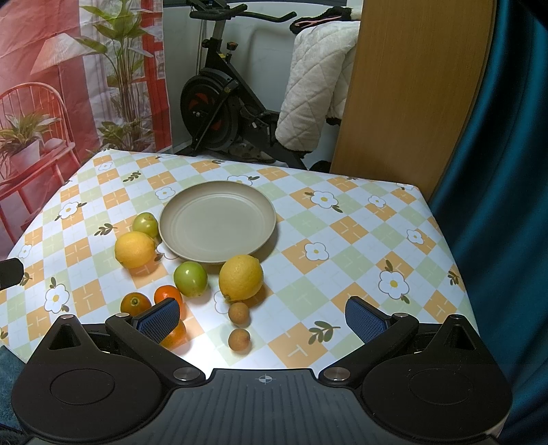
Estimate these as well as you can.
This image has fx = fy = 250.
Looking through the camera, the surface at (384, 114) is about 21 inches away.
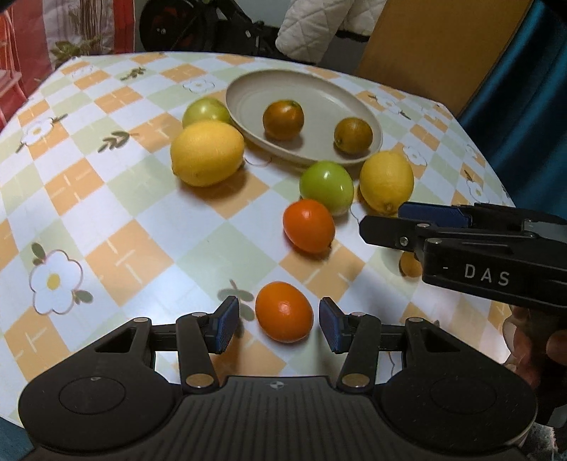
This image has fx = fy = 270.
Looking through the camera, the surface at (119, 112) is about 10 inches away.
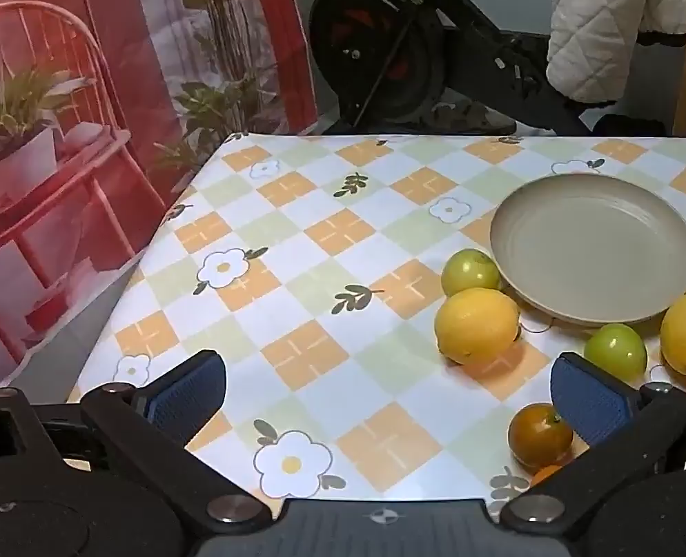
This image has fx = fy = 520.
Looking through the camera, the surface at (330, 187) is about 23 inches away.
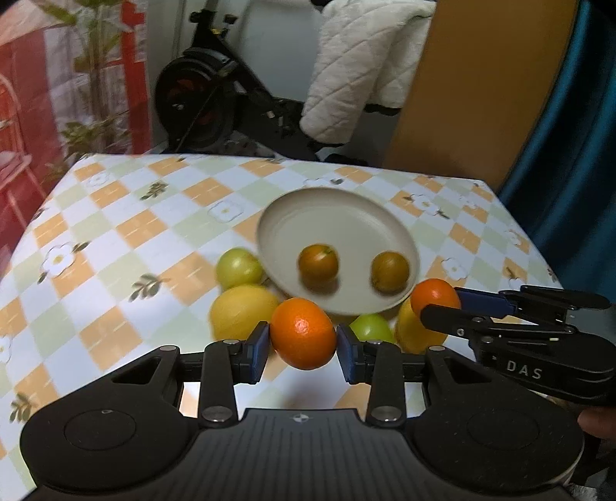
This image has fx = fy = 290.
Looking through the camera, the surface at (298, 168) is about 19 inches away.
